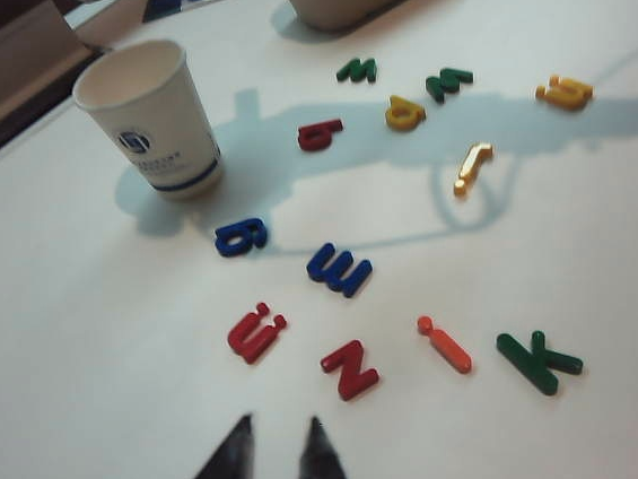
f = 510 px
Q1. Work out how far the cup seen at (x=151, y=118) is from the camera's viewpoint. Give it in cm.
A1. It's roughly 30.1 cm from the lens.

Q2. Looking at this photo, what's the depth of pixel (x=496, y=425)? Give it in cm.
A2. Depth: 21.2 cm.

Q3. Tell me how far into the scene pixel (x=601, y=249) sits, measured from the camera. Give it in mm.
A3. 251 mm from the camera.

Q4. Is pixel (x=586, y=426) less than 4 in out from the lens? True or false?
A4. false

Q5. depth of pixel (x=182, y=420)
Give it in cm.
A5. Estimated at 25.2 cm.

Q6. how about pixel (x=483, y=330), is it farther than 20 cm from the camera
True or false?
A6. true

